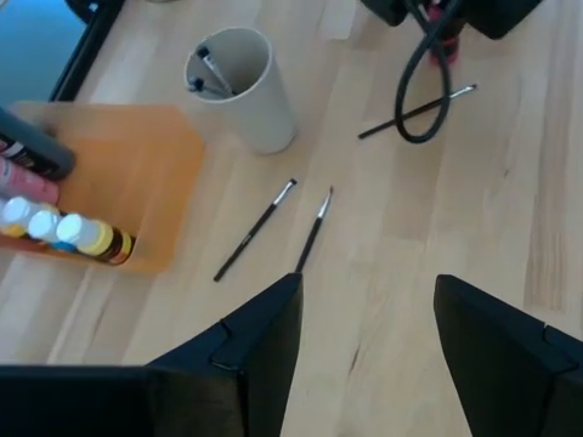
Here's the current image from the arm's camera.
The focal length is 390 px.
Using the cup as the anchor, say whether the magenta paint bottle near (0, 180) is right or left of it in the image.
1) left 2) right
1
width of the cup more than 10 centimeters?
1) Yes 2) No
2
To get the cup to the magenta paint bottle, which way does it have to go in the frame: down or up?
1) down 2) up
1
